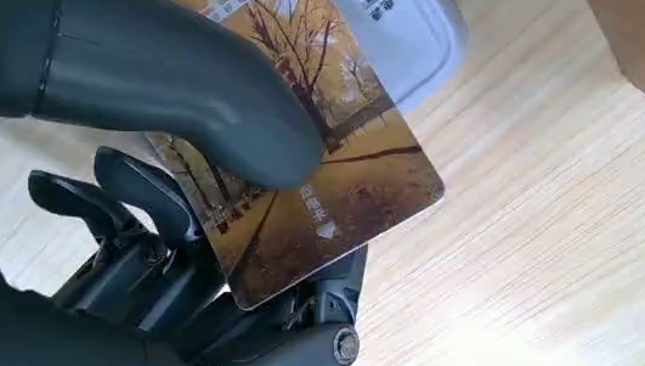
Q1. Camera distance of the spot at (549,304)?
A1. Roughly 9.8 in

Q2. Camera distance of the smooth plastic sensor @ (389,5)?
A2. Roughly 5.2 in

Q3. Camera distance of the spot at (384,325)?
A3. Roughly 9.2 in

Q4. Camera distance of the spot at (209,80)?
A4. Roughly 3.2 in

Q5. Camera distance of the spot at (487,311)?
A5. Roughly 9.6 in

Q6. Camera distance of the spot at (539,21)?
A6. Roughly 6.6 in

